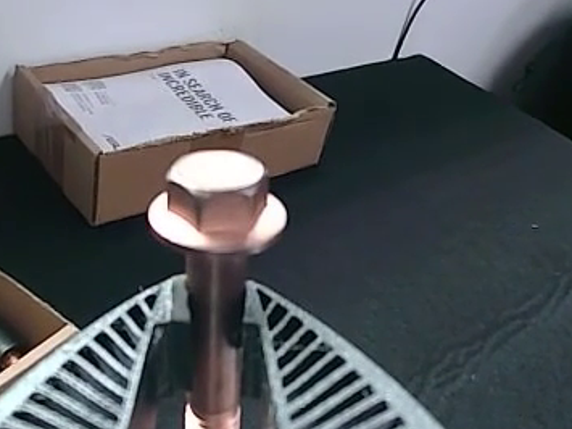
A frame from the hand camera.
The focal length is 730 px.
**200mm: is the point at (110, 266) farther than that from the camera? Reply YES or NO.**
YES

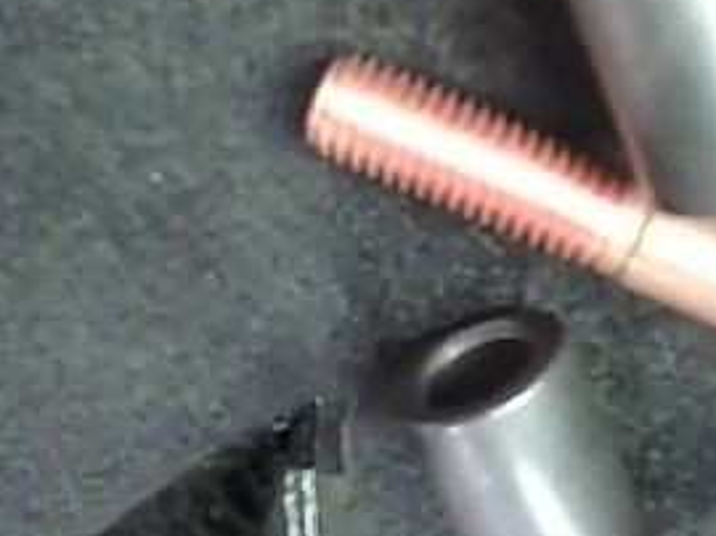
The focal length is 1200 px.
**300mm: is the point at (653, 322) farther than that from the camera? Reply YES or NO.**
NO

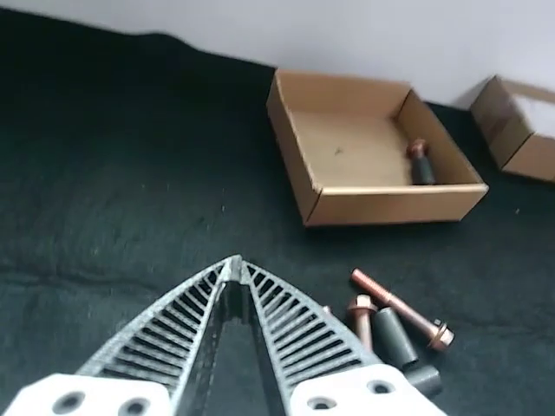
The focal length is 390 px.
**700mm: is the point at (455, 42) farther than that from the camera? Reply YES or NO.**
NO

